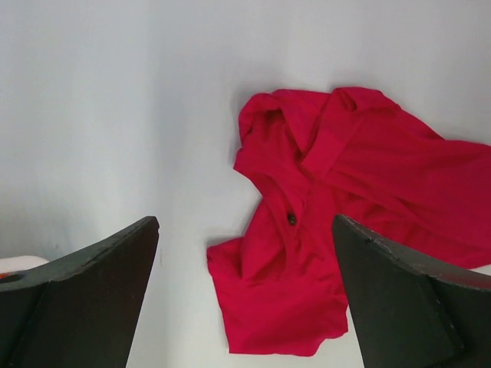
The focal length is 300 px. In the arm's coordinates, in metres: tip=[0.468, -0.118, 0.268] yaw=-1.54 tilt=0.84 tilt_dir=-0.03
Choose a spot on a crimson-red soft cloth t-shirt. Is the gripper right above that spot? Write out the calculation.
Crimson-red soft cloth t-shirt: pixel (323, 155)
Spot straight below the gripper: (235, 191)
Offset right in the image ≈ 0.110 m
Offset up in the image ≈ 0.045 m
Image right, in the arm's axes = (cos(yaw), sin(yaw)) = (cos(-1.54), sin(-1.54)) = (0.031, -1.000)
Image up, in the arm's axes = (-sin(yaw), cos(yaw)) = (1.000, 0.031)
Move = offset right × image right + offset up × image up = 0.110 × (0.031, -1.000) + 0.045 × (1.000, 0.031) = (0.048, -0.109) m
New position = tip + move = (0.468, -0.118) + (0.048, -0.109) = (0.516, -0.227) m
Distance to move = √(0.048² + (-0.109)²) = 0.119 m
Lined up (within 0.02 m)? 0.119 ≥ 0.02, so no
